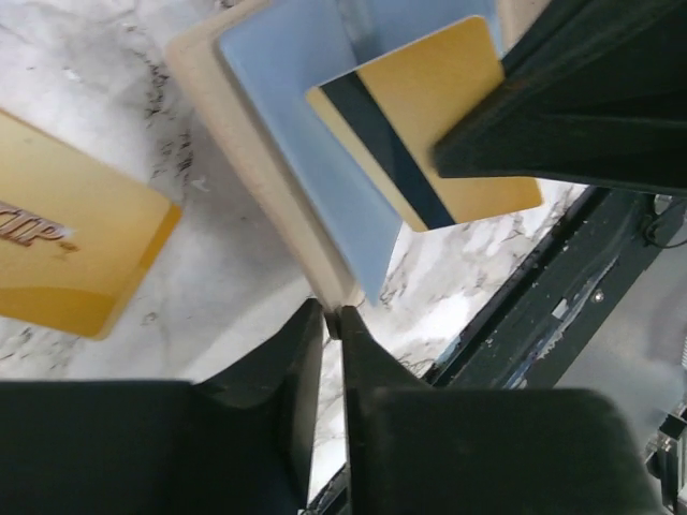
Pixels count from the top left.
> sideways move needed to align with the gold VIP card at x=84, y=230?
Left: 7.4 centimeters
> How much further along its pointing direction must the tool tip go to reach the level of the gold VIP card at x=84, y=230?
0.9 centimeters
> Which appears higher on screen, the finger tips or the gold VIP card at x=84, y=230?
The gold VIP card at x=84, y=230
